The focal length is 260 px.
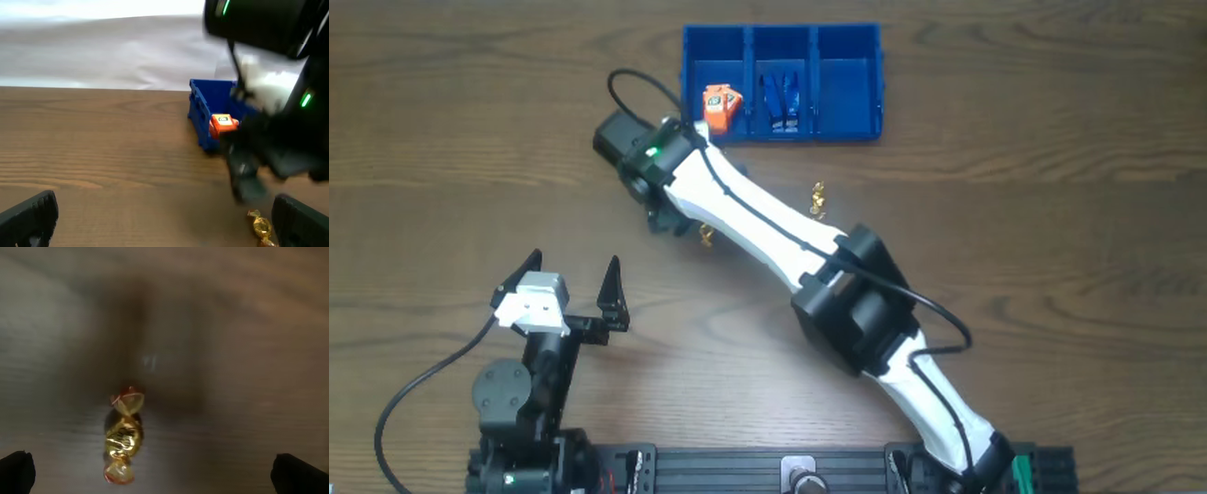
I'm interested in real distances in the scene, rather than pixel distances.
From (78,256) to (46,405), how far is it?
0.280 ft

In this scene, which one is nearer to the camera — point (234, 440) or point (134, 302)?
point (134, 302)

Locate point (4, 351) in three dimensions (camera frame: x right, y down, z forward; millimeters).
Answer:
(-88, -11, 137)

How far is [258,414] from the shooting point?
0.171 metres

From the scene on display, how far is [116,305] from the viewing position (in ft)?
0.472

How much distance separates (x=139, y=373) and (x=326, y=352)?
124 millimetres

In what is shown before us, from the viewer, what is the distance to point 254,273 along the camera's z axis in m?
0.155

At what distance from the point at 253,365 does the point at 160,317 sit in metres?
0.067

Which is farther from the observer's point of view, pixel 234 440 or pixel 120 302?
pixel 234 440

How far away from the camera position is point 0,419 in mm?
143

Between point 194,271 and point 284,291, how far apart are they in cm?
5.8

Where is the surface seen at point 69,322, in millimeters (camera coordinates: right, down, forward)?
(-53, -27, 141)

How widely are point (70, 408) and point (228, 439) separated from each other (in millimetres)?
103

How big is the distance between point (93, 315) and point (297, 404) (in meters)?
0.144

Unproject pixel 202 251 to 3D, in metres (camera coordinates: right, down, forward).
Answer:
(0.021, -0.068, 0.147)

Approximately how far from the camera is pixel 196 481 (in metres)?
0.172

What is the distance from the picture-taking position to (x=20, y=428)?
14.6cm

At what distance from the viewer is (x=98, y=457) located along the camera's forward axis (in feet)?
0.515

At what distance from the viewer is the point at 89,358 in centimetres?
14.6

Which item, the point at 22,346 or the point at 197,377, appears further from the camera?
the point at 197,377

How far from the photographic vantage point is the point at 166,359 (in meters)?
0.154
